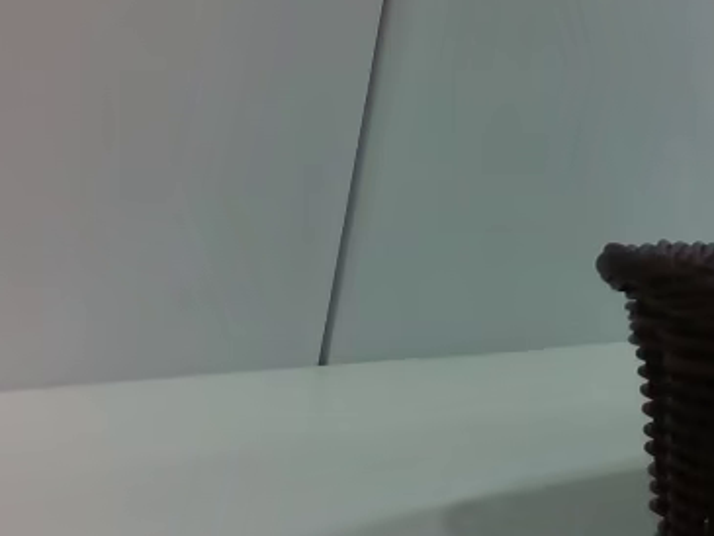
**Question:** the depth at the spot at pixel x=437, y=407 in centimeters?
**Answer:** 57.6

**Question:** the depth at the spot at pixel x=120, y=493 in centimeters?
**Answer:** 43.6

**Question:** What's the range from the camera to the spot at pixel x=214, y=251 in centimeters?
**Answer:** 53.2

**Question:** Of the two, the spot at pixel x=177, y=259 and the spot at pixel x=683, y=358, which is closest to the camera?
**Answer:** spot at pixel x=683, y=358

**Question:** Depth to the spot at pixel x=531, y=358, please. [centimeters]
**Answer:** 67.3

